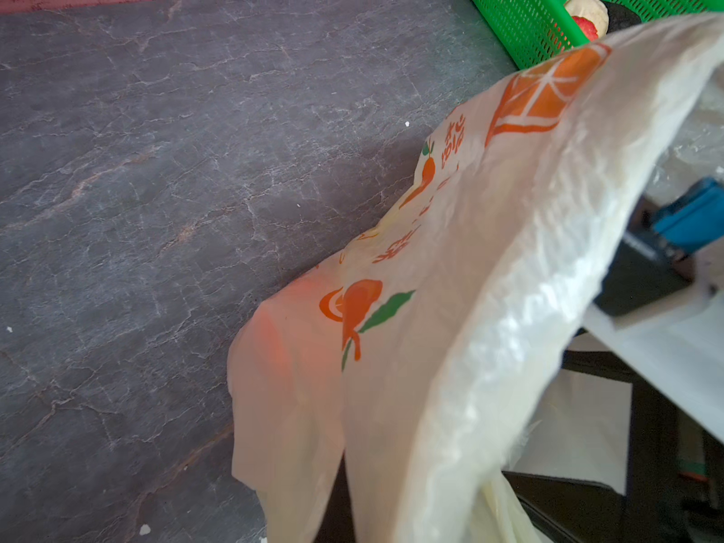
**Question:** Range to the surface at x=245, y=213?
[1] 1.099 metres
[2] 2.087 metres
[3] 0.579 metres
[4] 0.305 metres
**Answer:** 4

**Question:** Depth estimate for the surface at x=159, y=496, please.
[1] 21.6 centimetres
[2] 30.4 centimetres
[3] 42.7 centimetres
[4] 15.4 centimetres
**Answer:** 1

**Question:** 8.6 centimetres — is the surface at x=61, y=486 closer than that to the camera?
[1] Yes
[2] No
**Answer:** 2

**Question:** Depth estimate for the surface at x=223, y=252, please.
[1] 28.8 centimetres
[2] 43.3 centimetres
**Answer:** 1

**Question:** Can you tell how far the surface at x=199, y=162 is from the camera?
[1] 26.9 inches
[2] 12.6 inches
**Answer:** 2

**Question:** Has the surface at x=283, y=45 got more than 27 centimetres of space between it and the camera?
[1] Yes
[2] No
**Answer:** 1

